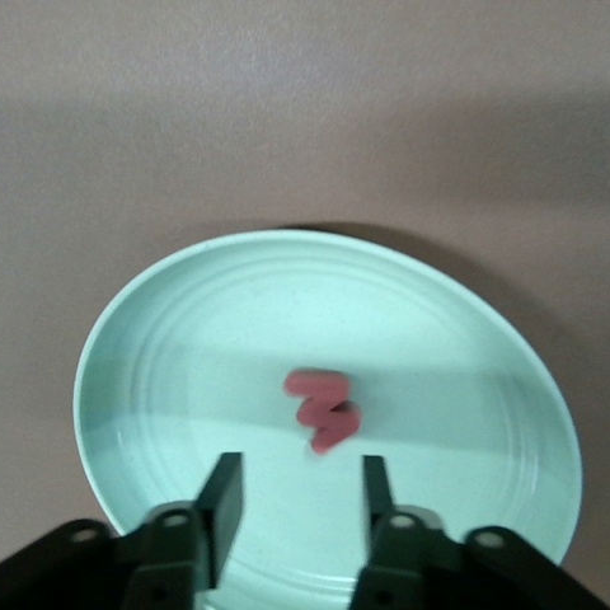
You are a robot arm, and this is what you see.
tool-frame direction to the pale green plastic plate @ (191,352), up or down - up
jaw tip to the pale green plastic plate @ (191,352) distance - 7.8 cm
